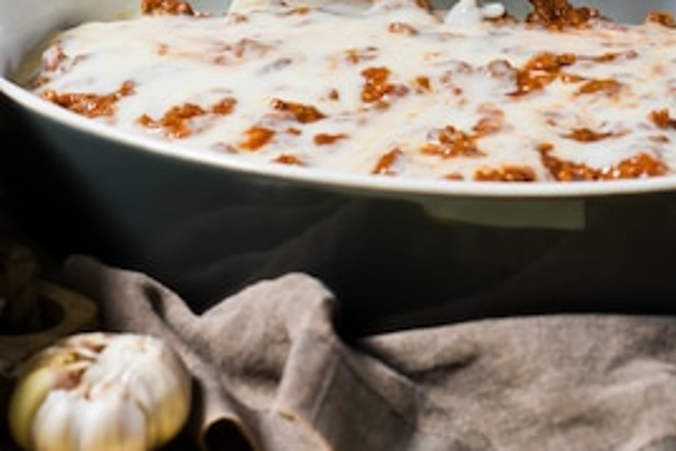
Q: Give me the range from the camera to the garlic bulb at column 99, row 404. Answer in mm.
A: It's roughly 910 millimetres from the lens.
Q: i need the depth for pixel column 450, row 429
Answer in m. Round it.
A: I'd estimate 0.93 metres.
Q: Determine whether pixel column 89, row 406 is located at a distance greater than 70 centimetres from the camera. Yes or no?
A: yes
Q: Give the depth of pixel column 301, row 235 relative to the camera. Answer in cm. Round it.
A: It's 95 centimetres away.
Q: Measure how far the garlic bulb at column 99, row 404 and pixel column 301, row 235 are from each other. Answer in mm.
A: Approximately 78 millimetres.
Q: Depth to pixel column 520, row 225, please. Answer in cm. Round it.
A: Depth: 94 centimetres.
